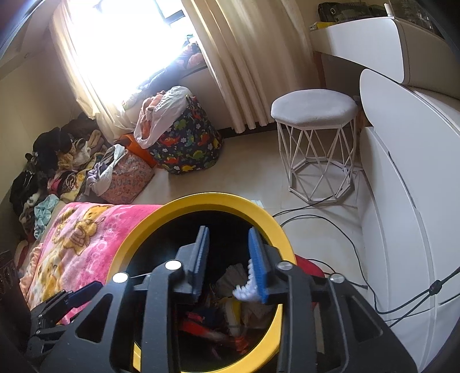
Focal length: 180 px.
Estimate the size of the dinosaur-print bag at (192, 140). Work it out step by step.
True span: about 49.6 cm
Edge pixels: (169, 172), (208, 119)
Span in the image = sqrt((208 - 169)^2 + (172 - 119)^2) = 66 px
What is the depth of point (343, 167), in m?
0.82
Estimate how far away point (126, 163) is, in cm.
132.7
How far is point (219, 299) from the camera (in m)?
0.34
